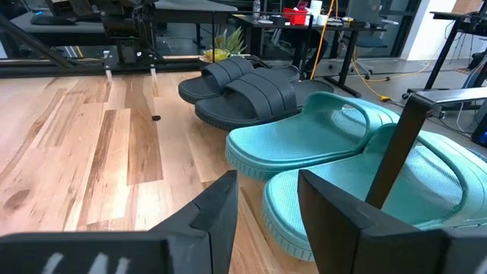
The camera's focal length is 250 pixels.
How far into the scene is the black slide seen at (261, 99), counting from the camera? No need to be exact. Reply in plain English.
The depth is 13 inches.
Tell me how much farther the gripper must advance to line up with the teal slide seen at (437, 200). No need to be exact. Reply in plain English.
3 inches from the fingertips.
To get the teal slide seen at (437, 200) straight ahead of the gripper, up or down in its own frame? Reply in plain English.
Move the gripper down.
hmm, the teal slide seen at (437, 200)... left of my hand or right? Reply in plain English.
Looks like right.
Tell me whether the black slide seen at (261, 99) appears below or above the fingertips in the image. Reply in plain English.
The black slide seen at (261, 99) appears above the fingertips in the image.
